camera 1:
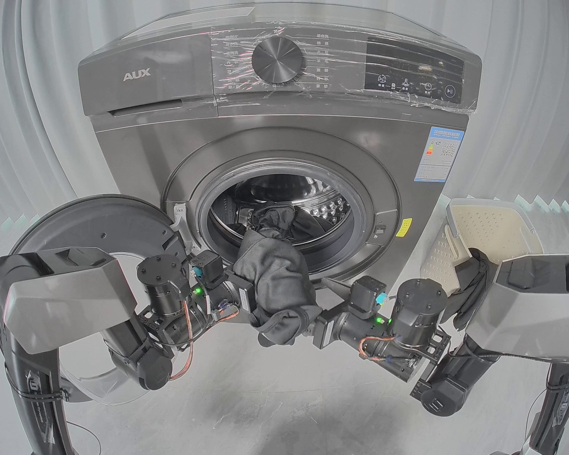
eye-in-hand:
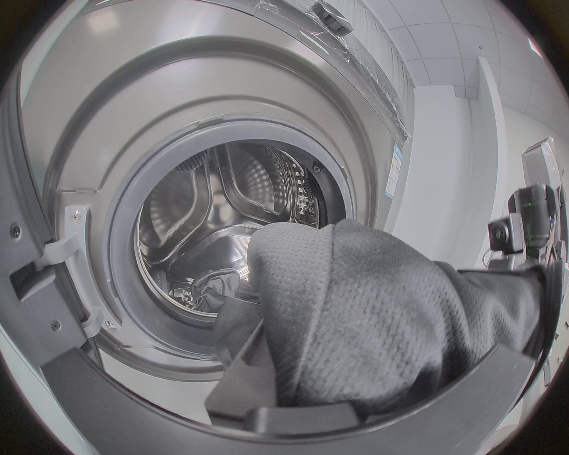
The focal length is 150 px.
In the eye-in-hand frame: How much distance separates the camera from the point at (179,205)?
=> 33.8 cm
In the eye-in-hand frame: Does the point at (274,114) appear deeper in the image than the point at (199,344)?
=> no
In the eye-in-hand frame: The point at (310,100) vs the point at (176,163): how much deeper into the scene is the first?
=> 4.4 cm
